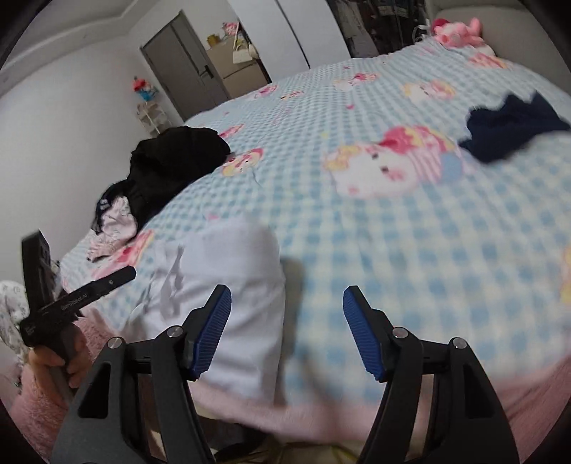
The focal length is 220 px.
Query: Give the 3D distance separating point (256, 305) and point (145, 276). Answer in mm. Leave out the unit.
Result: 256
Query: Give the 3D distance separating point (180, 227) and point (218, 261). Answer in mm. Leave out the unit.
Result: 246
Query: Give the 3D distance separating point (122, 216) and point (110, 170). Answer in mm. Leave out the unit.
Result: 2063
Query: Which is the more faraway one, point (122, 216) or point (123, 81)?
Result: point (123, 81)
Query: How far away does point (180, 227) sit from the point where this was shot, in mm? Leave out the unit.
Result: 375
Query: What's the range from the camera to point (110, 170), in mm? Leave out the unit.
Result: 1775
Query: Check the photo: how much farther is point (145, 276) than point (218, 261), in mm? Leave out the unit.
Result: 133
Query: Please report the distance between the lens and point (256, 305). Answer in mm. Leave out the unit.
Result: 157
